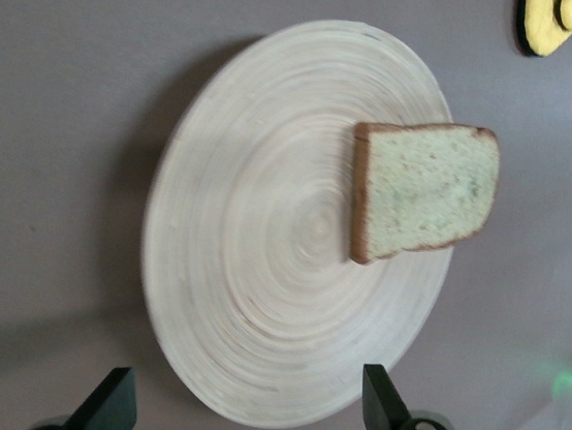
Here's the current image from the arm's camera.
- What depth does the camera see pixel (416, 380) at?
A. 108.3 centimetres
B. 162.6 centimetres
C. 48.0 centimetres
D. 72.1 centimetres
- C. 48.0 centimetres
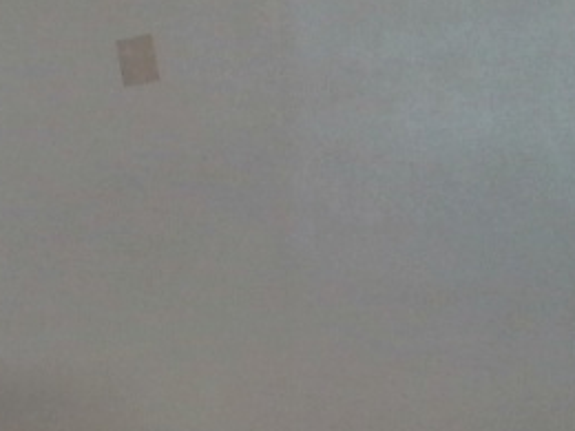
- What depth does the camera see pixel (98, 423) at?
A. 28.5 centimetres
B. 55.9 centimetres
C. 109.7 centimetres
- B. 55.9 centimetres
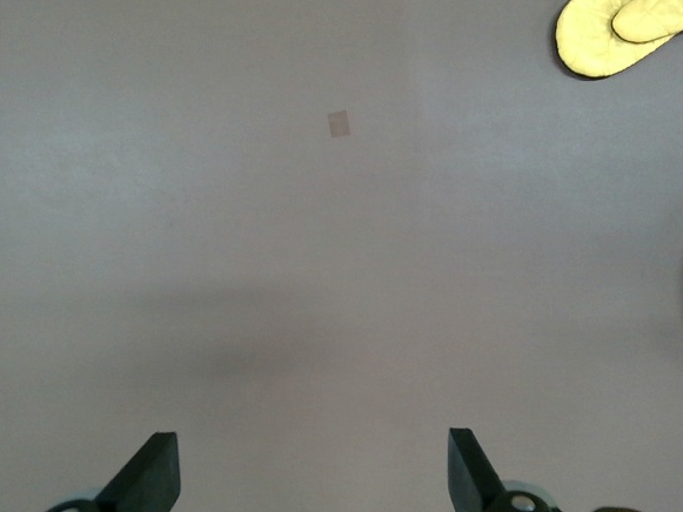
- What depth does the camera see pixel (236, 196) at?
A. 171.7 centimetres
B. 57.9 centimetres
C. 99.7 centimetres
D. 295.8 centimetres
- B. 57.9 centimetres
